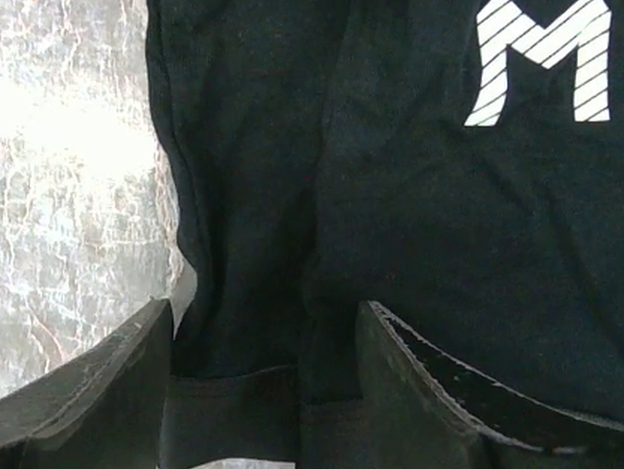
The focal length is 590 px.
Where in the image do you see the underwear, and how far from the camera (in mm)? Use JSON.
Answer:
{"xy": [499, 177], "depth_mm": 140}

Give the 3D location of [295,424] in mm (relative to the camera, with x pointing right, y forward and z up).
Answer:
(-5, 156, -51)

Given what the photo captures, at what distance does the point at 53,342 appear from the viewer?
6.12 inches

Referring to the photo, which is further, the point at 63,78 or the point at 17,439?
the point at 63,78

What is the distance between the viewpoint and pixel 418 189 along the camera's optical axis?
0.139 metres

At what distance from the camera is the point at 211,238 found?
0.470 feet

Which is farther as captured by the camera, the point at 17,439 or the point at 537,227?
the point at 537,227

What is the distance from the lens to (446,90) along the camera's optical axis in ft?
0.435

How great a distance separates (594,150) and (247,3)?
0.087 meters

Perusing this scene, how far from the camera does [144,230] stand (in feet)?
0.490

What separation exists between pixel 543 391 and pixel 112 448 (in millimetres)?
109

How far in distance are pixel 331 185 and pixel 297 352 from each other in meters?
0.044

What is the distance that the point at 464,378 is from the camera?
9.7 cm

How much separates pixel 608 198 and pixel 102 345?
11.9 cm

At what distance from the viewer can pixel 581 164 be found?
0.141m

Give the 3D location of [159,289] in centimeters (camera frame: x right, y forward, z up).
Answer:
(-4.1, 15.4, -1.5)

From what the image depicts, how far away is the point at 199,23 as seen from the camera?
0.434 ft
